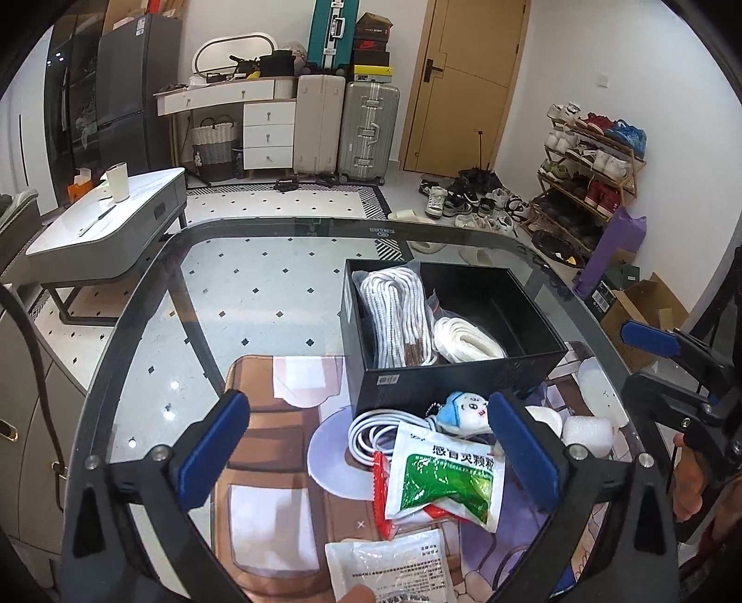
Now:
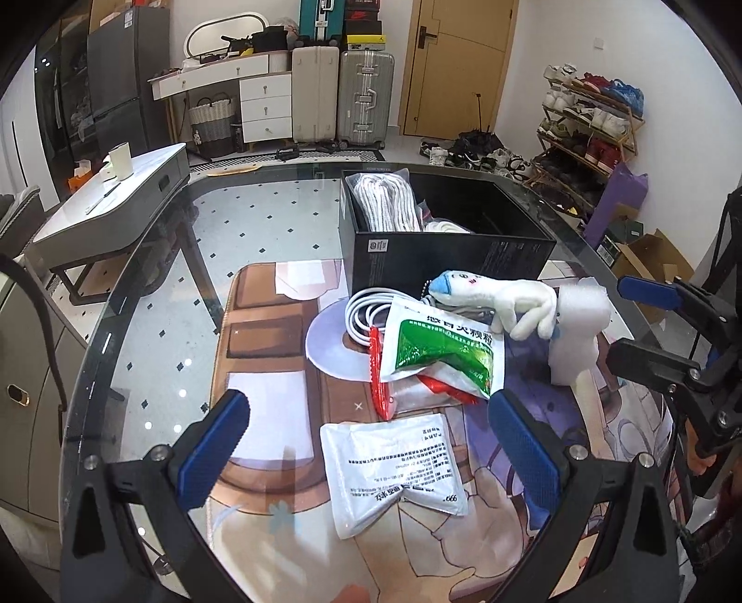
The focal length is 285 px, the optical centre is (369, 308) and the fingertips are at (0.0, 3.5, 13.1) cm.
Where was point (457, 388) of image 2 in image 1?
[456, 514]
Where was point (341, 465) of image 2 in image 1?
[345, 578]
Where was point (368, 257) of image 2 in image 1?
[376, 388]
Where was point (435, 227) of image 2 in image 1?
[444, 328]
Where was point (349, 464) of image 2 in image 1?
[353, 577]
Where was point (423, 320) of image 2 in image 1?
[429, 454]
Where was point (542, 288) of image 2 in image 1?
[550, 416]
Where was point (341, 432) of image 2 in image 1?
[345, 549]
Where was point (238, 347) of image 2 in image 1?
[238, 458]
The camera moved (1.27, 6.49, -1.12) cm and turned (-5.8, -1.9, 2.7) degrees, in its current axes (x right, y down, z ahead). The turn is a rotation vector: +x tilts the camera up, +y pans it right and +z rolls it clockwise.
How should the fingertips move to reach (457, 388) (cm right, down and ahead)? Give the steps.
Match in image 1: (456, 514)
Lens distortion: too large to triangulate
Estimated depth ≈ 16.2 cm
Right of the camera ≈ 5.3 cm
Down from the camera ≈ 4.8 cm
From the fingertips = (right, down, depth) - fingertips = (5.3, 4.8, 16.2) - (0.0, 3.5, 13.1) = (5.3, 1.3, 3.1) cm
Is that point where the fingertips would close? no
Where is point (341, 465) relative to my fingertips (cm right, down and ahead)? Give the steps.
Match in image 1: (345, 578)
Lens distortion: too large to triangulate
Estimated depth ≈ 14.0 cm
Right of the camera ≈ -1.6 cm
Down from the camera ≈ 8.7 cm
From the fingertips = (right, down, depth) - fingertips = (-1.6, 8.7, 14.0) - (0.0, 3.5, 13.1) = (-1.6, 5.2, 0.9) cm
Is that point where the fingertips would close? no
